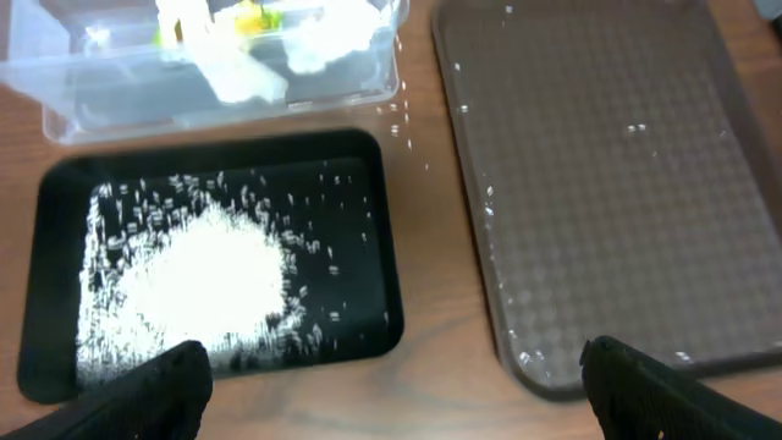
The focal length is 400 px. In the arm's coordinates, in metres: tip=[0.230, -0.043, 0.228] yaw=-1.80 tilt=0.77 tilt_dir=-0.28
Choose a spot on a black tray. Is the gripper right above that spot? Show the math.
Black tray: at (291, 159)
Spot straight below the gripper: (375, 353)
Error right in the picture ~ -0.080 m
Error up in the picture ~ 0.164 m
Picture right, in the arm's axes = (cos(yaw), sin(yaw)) = (cos(-1.80), sin(-1.80)) = (-0.227, -0.974)
Picture up, in the arm's axes = (-sin(yaw), cos(yaw)) = (0.974, -0.227)
Move = error right * picture right + error up * picture up = -0.080 * (-0.227, -0.974) + 0.164 * (0.974, -0.227) = (0.178, 0.041) m
Goal = tip + move = (0.230, -0.043) + (0.178, 0.041) = (0.408, -0.002) m
Length of the move = sqrt(0.178**2 + 0.041**2) = 0.183 m
Lined up (within 0.02 m)? 0.183 >= 0.02, so no
